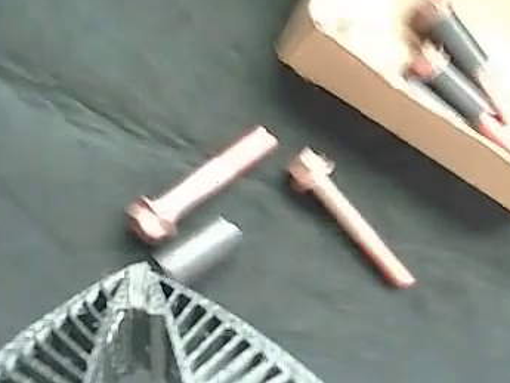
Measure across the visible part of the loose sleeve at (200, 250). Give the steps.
Actual size ≈ 1.6 cm
Edge pixels: (191, 234), (211, 268)
Apparent size = sqrt((211 - 191)^2 + (268 - 234)^2) = 39 px
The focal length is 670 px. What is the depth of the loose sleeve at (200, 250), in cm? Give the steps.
Depth = focal length * actual size / apparent size = 670 * 1.6 / 39 = 27.5 cm
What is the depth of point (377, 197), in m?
0.302
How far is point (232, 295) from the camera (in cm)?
27.7
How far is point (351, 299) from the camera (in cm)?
29.2
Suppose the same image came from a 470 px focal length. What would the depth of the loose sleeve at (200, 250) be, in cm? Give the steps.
Depth = focal length * actual size / apparent size = 470 * 1.6 / 39 = 19.3 cm
